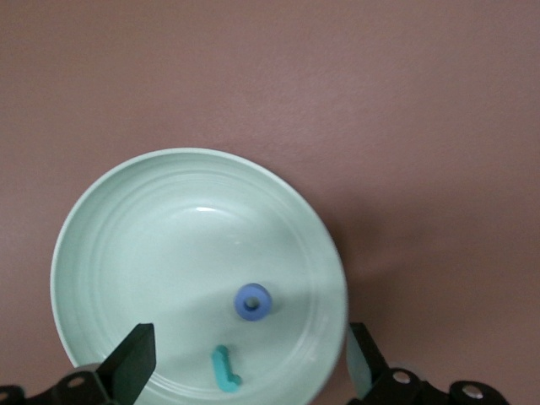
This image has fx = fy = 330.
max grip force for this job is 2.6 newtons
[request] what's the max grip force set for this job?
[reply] 2.6 newtons
[request] What distance is the green plate at (94, 219) from the robot's fingertips in mm?
[reply] 137 millimeters
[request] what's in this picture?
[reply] a pale green plate on a brownish surface with a blue ring and a small teal curved piece on it, and black gripper fingers at the bottom edge.
